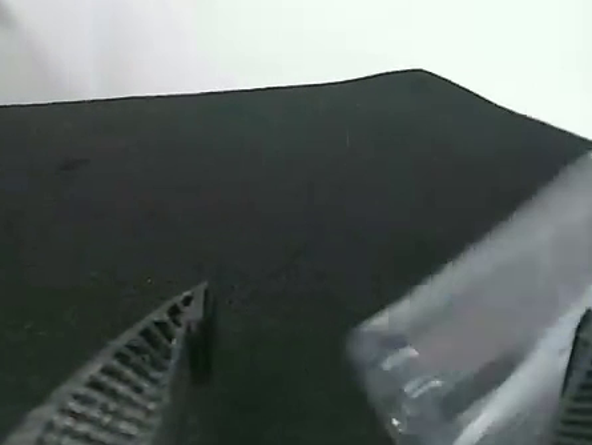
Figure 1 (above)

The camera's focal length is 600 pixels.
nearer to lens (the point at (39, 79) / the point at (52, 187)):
the point at (52, 187)
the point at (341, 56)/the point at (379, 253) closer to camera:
the point at (379, 253)
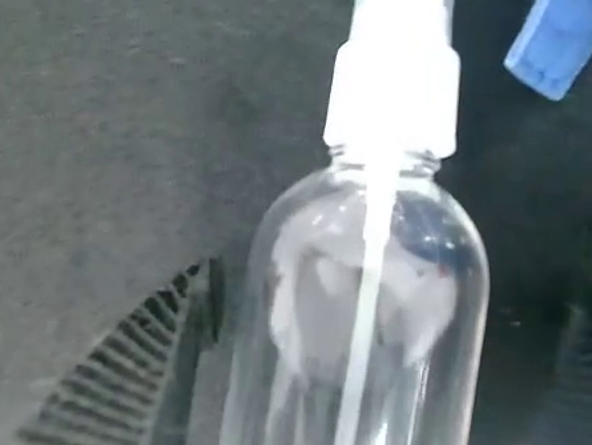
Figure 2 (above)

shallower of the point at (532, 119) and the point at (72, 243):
the point at (532, 119)
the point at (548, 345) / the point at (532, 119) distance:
4 centimetres
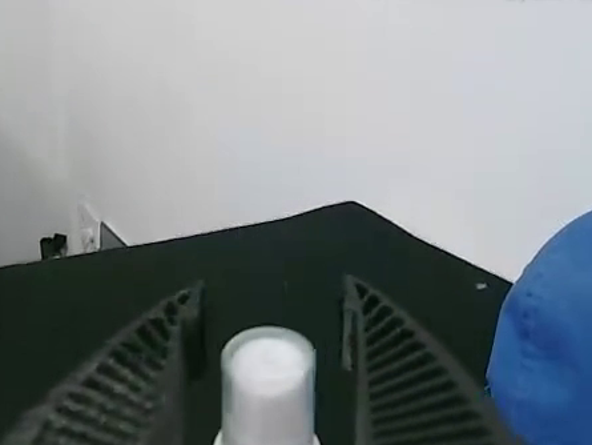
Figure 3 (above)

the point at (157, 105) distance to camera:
102 centimetres
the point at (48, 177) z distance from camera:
158 centimetres
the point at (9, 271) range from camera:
44 centimetres
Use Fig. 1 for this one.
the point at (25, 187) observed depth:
26 centimetres
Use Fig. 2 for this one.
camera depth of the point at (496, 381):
12 centimetres
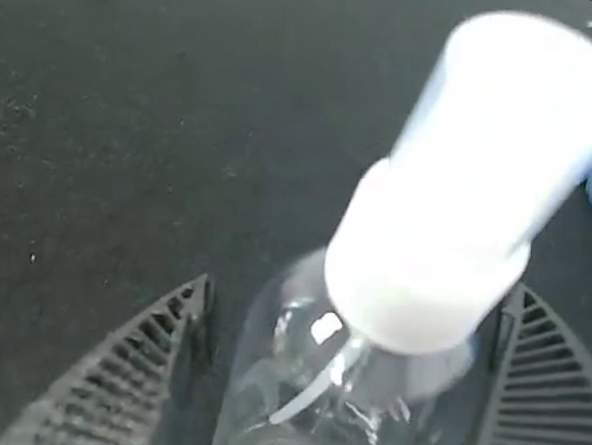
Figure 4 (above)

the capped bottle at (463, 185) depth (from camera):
9 centimetres
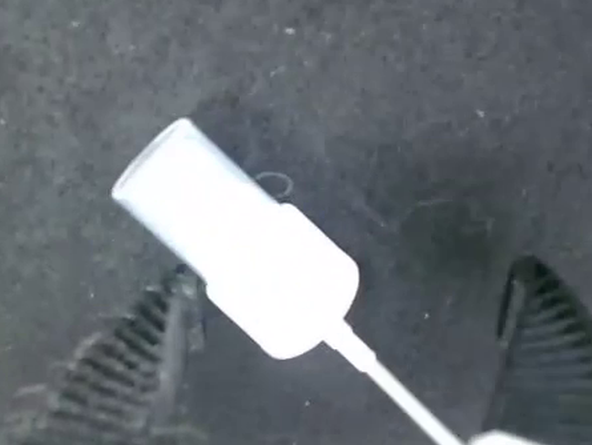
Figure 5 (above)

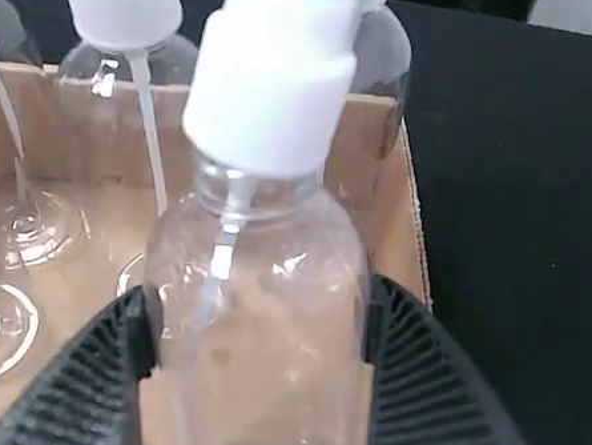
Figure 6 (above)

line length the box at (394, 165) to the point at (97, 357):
12 centimetres
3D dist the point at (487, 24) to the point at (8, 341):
28 centimetres
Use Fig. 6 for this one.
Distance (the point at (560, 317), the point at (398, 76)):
11 centimetres
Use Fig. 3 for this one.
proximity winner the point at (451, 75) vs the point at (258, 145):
the point at (451, 75)
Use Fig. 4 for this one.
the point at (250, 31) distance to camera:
31 centimetres
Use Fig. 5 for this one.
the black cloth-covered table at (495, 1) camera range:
10 centimetres
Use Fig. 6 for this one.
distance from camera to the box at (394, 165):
19 centimetres
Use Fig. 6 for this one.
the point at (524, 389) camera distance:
20 centimetres
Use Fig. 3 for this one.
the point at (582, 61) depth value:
44 centimetres
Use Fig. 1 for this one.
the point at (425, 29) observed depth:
50 centimetres
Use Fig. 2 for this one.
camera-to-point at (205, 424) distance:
14 centimetres
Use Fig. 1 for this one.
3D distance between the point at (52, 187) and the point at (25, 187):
1 centimetre
